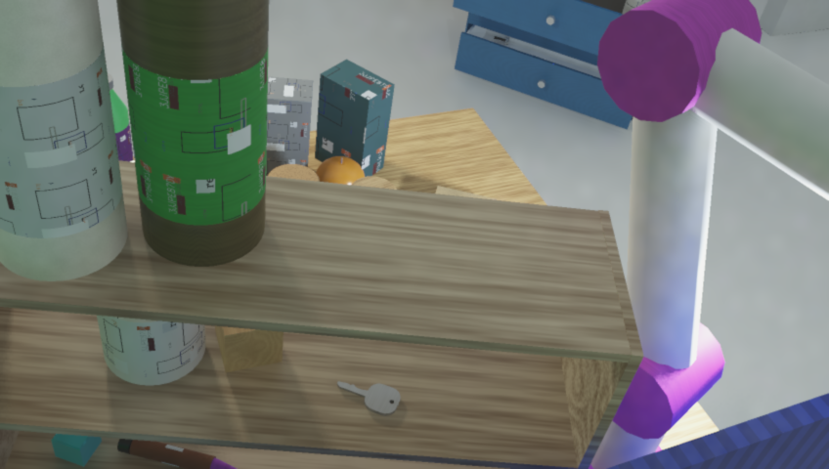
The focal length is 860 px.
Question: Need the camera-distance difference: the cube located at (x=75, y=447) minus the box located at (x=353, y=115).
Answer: -0.53 m

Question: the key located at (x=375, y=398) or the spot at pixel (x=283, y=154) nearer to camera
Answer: the key located at (x=375, y=398)

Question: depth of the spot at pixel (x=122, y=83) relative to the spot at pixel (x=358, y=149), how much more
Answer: 1.37 m

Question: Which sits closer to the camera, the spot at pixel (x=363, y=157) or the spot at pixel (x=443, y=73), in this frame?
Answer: the spot at pixel (x=363, y=157)

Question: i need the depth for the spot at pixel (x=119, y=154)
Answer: 1.25 m

